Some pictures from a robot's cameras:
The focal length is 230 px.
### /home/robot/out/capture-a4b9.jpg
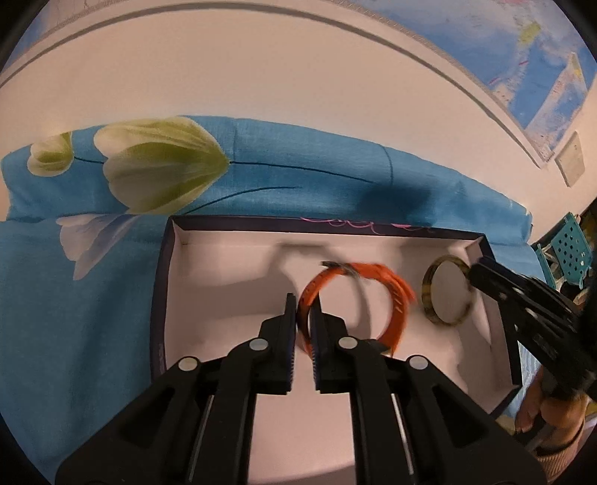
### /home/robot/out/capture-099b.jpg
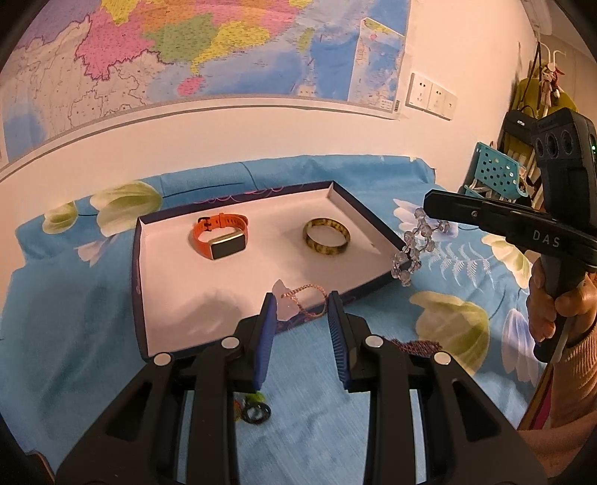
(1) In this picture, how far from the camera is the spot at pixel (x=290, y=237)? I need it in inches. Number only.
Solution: 11.3
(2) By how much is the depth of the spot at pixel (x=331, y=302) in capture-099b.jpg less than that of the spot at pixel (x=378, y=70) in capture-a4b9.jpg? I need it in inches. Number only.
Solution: 0.8
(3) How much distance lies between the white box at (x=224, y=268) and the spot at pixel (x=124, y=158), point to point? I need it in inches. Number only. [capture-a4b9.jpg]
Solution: 5.0
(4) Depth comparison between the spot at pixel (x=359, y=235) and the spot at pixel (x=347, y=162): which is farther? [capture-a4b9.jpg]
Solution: spot at pixel (x=347, y=162)
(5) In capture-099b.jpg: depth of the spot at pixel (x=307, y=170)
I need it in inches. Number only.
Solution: 15.7
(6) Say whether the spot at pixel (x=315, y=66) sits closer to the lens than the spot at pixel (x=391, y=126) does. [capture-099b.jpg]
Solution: yes
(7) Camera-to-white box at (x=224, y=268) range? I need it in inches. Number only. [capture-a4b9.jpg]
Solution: 5.3
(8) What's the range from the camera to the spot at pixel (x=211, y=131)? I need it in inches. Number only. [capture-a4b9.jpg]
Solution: 5.8
